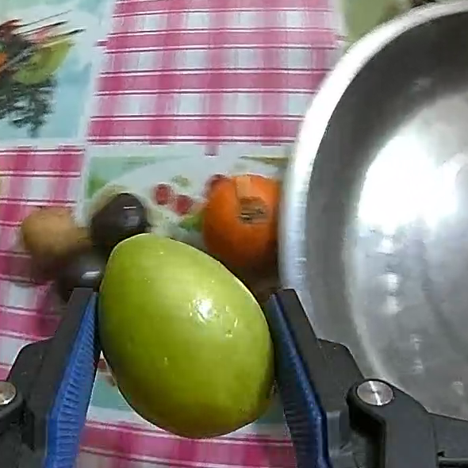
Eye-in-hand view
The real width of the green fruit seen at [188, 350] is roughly 3.7 centimetres.
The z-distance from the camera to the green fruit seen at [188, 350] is 9.9 centimetres.
